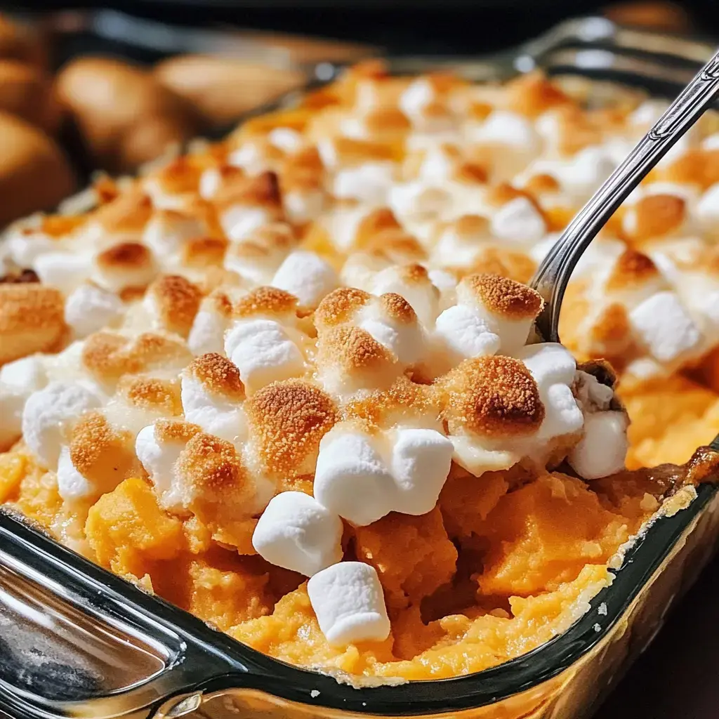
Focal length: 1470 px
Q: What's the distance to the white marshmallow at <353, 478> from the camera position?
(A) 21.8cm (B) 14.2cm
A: A
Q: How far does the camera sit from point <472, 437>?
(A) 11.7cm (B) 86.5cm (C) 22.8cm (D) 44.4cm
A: C
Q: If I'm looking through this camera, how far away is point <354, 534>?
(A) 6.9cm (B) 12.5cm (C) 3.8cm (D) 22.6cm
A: D
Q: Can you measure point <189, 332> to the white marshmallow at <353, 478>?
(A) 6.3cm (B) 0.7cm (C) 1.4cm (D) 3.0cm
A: A
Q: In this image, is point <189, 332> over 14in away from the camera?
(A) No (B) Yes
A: A
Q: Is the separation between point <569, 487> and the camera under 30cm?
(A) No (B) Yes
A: B
